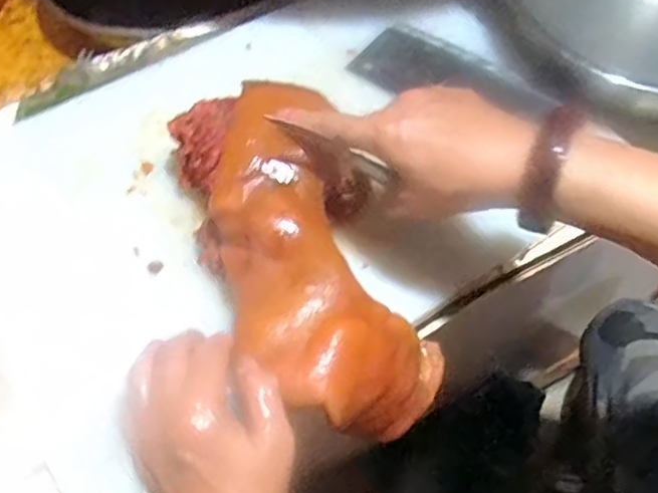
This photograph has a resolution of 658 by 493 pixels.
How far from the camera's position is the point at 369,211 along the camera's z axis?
500 millimetres

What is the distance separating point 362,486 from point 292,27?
66.3 cm

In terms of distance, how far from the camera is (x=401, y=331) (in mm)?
437

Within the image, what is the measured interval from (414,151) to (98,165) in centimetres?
29.1

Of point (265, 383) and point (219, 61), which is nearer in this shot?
point (265, 383)

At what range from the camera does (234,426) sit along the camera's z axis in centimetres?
35.5

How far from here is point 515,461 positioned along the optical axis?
0.94m

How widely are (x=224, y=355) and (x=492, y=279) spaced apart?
8.61 inches

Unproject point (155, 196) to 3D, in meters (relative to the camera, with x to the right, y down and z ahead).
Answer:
(-0.134, -0.039, 0.511)

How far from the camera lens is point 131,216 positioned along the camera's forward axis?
0.50 m

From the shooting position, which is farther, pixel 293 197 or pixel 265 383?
pixel 293 197

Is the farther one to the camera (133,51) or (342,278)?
(133,51)

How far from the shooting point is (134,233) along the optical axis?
0.50 metres

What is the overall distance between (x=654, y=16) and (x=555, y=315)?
62.7 centimetres

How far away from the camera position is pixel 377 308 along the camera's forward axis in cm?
42.8

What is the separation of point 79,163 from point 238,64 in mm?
166

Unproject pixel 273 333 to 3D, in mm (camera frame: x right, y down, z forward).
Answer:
(-34, 54, 408)

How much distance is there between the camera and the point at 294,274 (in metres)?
0.42

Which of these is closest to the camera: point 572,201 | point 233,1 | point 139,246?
point 572,201

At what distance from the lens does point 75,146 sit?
563mm

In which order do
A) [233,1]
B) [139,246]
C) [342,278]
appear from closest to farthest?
[342,278]
[139,246]
[233,1]

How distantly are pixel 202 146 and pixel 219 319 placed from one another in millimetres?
123

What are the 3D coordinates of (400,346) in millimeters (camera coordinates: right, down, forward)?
(47, 66, 435)
